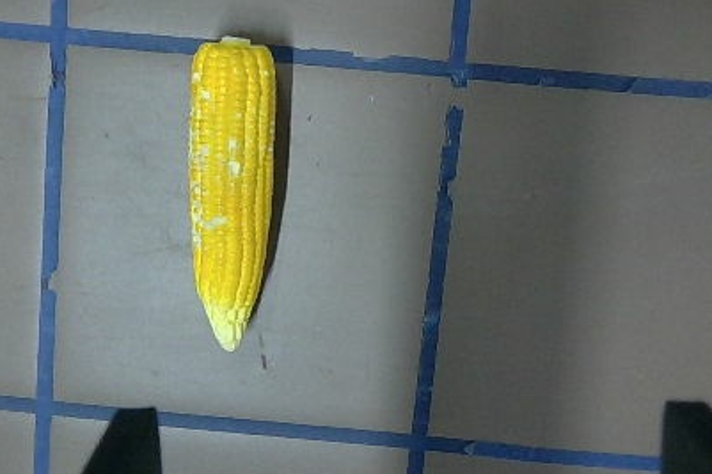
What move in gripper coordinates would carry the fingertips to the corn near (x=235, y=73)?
7.2 centimetres left / 5.6 centimetres up / 30.9 centimetres forward
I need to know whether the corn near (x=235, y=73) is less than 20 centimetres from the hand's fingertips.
Nope
